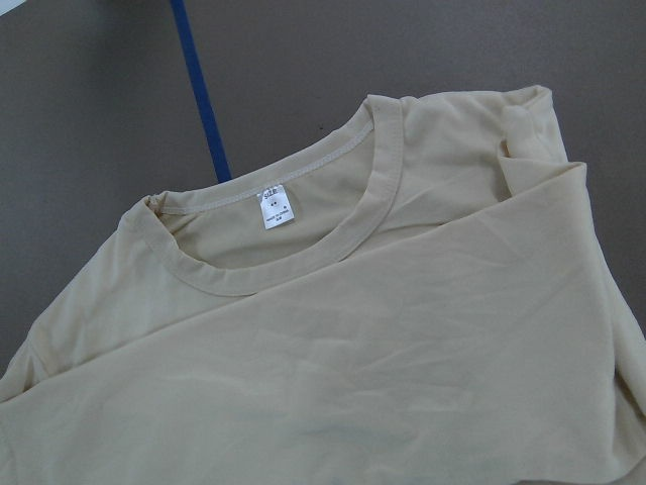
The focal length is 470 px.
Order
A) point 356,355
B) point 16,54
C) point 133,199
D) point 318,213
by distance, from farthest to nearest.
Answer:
point 16,54 > point 133,199 > point 318,213 > point 356,355

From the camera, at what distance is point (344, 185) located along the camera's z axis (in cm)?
29.4

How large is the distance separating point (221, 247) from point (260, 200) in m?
0.041

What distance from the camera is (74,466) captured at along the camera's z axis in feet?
1.050

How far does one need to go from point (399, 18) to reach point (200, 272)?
0.210 metres

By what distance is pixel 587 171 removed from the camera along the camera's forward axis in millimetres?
254

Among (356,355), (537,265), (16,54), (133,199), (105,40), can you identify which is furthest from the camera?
(16,54)

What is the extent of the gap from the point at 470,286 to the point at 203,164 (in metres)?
0.196

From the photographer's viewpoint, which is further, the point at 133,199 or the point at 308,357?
the point at 133,199

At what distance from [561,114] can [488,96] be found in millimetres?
41

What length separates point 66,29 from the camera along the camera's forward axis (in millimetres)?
382

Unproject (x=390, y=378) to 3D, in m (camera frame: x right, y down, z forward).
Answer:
(0.038, 0.079, 0.268)

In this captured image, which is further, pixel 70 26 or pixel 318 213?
pixel 70 26

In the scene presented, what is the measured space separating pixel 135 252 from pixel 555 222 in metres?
0.264

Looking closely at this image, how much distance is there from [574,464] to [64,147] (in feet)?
1.317

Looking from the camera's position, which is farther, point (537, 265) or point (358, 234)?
point (358, 234)

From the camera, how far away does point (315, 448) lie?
27.3 centimetres

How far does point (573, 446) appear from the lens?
0.769 ft

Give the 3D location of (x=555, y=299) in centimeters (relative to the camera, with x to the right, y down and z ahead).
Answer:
(12.2, 3.1, 24.6)

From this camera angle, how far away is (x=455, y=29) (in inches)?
11.32

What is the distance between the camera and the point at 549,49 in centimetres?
26.9

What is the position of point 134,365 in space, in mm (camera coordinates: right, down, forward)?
(-128, 84, 316)

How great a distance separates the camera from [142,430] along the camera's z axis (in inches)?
12.09
